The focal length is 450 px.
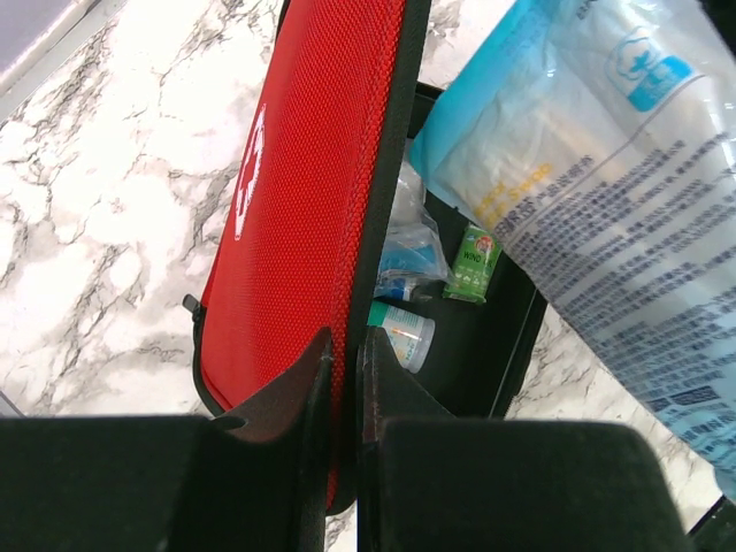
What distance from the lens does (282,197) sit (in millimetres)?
163

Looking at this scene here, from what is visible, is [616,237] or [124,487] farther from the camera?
[616,237]

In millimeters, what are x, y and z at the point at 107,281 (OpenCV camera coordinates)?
(-241, -1, 408)

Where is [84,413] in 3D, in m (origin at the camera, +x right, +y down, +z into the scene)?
(-0.258, 0.118, 0.401)

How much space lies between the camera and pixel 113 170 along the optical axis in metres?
0.415

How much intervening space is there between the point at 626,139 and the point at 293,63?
0.116m

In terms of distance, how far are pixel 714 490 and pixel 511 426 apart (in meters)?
0.482

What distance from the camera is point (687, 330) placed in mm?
105

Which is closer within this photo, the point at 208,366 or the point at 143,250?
the point at 208,366

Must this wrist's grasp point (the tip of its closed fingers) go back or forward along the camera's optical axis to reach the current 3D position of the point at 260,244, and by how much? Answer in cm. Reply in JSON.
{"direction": "forward", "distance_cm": 2.6}

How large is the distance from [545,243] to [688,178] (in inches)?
1.50

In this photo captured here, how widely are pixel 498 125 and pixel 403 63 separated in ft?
0.111

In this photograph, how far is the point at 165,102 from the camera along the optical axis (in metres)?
0.418

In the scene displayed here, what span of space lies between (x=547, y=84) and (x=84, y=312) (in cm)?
42.8

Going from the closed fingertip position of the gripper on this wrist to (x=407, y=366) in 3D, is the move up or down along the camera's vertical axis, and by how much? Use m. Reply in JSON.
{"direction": "down", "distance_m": 0.047}

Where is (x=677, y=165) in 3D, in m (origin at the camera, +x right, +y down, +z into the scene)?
(0.069, -0.026, 0.100)

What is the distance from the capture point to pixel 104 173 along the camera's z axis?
415 mm

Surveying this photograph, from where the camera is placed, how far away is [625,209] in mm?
111

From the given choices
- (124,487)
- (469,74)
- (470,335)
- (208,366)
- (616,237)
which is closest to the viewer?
(124,487)

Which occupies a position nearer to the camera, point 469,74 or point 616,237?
point 616,237

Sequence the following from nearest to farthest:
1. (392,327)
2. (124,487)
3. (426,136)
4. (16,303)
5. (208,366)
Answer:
(124,487)
(426,136)
(208,366)
(392,327)
(16,303)

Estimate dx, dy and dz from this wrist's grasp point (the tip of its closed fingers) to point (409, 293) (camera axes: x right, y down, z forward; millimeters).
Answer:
(38, -9, 222)

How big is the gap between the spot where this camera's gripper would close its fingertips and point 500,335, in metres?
0.235

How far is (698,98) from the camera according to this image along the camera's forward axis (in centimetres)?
9.6

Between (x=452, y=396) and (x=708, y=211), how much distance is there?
30.5 cm

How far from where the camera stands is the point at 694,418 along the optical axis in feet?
0.371

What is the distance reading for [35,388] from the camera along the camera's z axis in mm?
403
